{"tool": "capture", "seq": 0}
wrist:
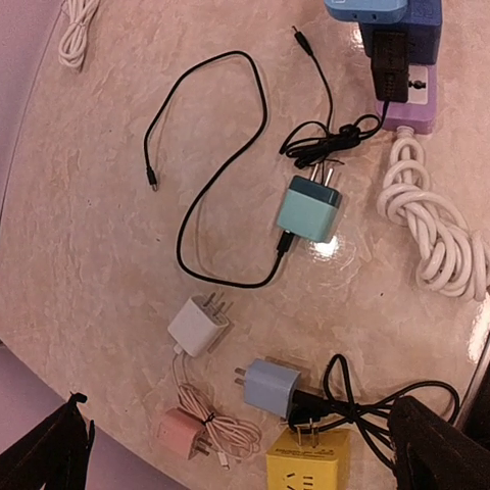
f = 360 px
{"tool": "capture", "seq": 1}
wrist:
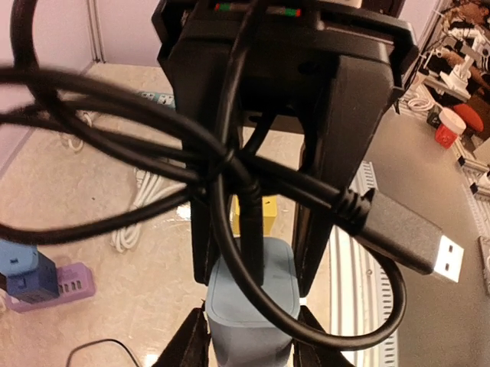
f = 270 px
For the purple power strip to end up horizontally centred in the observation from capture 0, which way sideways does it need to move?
left
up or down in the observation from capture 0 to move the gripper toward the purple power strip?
up
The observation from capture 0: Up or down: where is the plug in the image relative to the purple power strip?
down
